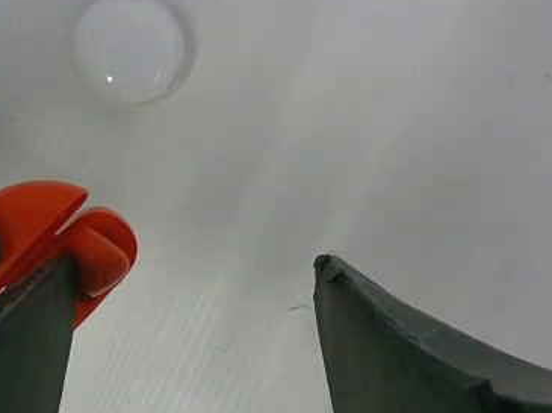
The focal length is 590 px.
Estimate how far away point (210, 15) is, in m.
0.275
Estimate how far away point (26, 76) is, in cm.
27.7
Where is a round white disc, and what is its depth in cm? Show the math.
Position in the image: (130, 47)
Opposite edges: (74, 48), (186, 48)
Size in pixels = 186 − 74 = 112 px
Physical size ≈ 4.9 cm
Distance from the camera = focal length × physical size ÷ size in pixels = 590 × 4.9 ÷ 112 = 25.8 cm
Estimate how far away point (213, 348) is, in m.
0.275
